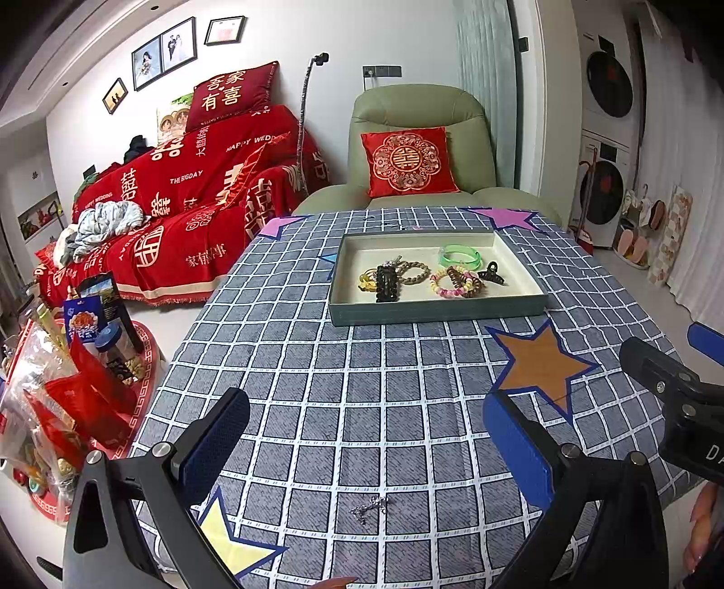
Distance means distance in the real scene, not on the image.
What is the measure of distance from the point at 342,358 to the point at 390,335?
6.5 cm

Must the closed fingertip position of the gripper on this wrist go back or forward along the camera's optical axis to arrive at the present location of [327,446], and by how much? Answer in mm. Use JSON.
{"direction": "forward", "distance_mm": 95}

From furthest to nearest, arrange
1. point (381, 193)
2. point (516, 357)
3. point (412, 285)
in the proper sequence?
point (381, 193)
point (412, 285)
point (516, 357)

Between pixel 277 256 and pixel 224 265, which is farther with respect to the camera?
pixel 224 265

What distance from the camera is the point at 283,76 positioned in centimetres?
132.5

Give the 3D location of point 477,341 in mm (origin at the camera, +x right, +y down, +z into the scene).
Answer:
(132, 37, 310)

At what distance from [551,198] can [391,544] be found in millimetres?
1589

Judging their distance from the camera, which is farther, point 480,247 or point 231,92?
point 231,92

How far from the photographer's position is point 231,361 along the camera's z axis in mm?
314

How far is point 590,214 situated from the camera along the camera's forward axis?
1.39 m

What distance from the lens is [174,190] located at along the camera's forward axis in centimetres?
147.5

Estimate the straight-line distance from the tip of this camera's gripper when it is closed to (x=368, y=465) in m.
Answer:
0.12

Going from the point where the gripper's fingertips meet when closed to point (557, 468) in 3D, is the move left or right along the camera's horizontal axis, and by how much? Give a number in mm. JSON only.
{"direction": "right", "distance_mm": 54}

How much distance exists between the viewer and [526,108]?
99.3 centimetres

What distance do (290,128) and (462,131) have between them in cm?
101.0

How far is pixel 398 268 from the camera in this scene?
1.449 feet

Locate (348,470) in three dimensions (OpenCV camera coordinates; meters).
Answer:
(-0.014, 0.135, 0.207)

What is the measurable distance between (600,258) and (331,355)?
213.3 cm

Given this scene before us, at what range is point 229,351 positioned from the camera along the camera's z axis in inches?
12.90

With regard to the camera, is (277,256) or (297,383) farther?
(277,256)

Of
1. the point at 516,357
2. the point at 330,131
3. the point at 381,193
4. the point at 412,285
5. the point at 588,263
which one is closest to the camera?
the point at 516,357

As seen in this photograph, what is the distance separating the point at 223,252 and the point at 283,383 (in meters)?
1.08

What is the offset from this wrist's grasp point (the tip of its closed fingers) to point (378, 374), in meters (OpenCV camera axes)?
(0.014, 0.033, 0.156)

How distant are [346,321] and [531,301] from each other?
9.56 inches

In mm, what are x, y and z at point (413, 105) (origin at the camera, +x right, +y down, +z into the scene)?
(253, -1066, 1159)

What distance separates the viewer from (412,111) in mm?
1169

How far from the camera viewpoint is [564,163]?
1.02 meters
